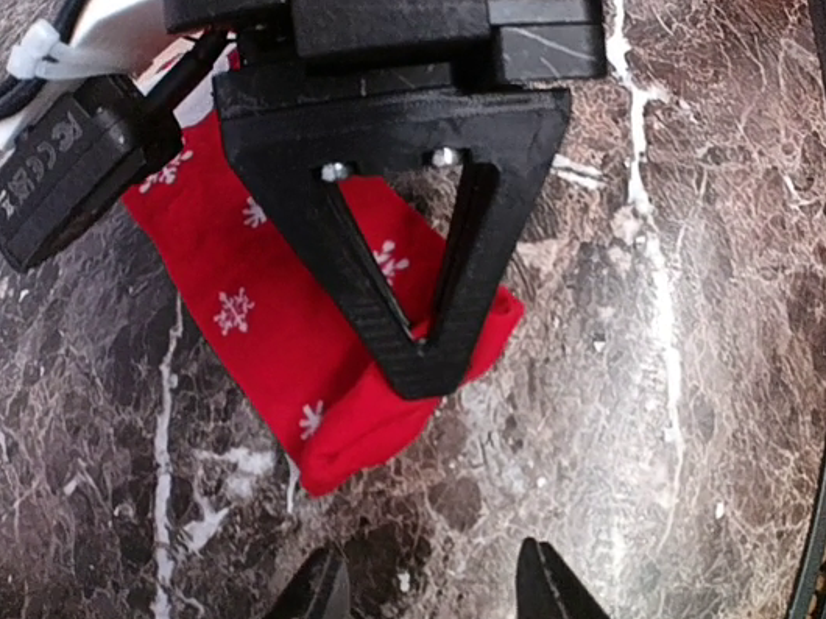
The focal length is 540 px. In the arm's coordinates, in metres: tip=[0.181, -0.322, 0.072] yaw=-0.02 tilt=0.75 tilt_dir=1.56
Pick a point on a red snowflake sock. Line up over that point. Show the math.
Red snowflake sock: pixel (275, 329)
Where the gripper would land: (432, 531)
Offset right in the image ~ -0.048 m
Offset up in the image ~ 0.063 m
Image right, in the arm's axes = (cos(yaw), sin(yaw)) = (cos(-0.02), sin(-0.02)) = (1.000, -0.020)
Image up, in the arm's axes = (-sin(yaw), cos(yaw)) = (0.020, 1.000)
Move = offset right * image right + offset up * image up = -0.048 * (1.000, -0.020) + 0.063 * (0.020, 1.000) = (-0.047, 0.064) m
Goal = tip + move = (0.181, -0.322) + (-0.047, 0.064) = (0.134, -0.258) m
Length of the move = sqrt((-0.047)**2 + 0.064**2) = 0.079 m
Lined up before moving (within 0.02 m)? 0.079 >= 0.02, so no
